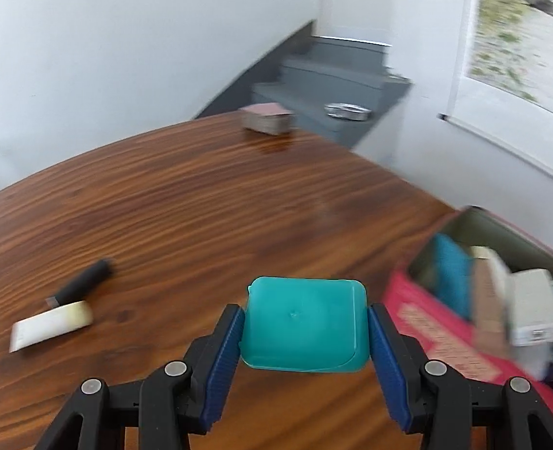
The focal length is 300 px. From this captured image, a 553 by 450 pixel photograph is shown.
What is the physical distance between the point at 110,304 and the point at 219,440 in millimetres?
169

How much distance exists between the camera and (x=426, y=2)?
0.97 metres

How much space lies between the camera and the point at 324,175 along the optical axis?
463mm

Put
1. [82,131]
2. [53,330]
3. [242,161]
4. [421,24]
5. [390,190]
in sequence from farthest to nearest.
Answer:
[82,131]
[421,24]
[242,161]
[390,190]
[53,330]

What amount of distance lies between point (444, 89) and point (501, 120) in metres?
0.31

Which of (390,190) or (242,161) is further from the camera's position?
(242,161)

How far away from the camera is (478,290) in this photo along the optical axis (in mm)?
186

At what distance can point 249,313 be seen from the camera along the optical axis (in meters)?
0.11

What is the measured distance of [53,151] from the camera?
1.41m

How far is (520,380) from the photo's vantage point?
0.179 ft

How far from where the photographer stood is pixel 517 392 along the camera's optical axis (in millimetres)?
51

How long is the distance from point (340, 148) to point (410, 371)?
531 millimetres

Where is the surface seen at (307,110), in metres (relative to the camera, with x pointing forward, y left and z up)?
(1.422, -0.148, 0.578)

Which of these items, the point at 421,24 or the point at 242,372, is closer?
the point at 242,372

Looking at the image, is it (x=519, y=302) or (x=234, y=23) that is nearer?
(x=519, y=302)

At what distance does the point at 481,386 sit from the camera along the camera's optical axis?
0.06m

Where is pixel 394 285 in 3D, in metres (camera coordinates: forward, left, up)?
(0.205, -0.087, -0.044)

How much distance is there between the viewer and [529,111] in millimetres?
753

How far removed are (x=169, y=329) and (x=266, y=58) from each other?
6.498ft

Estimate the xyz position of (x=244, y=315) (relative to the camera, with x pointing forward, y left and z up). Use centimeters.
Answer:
(11.3, 1.3, -3.5)

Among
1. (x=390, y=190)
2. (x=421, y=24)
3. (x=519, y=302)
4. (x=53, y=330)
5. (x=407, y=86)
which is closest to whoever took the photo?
(x=519, y=302)

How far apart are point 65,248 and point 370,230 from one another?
39.5cm

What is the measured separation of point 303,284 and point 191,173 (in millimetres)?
397
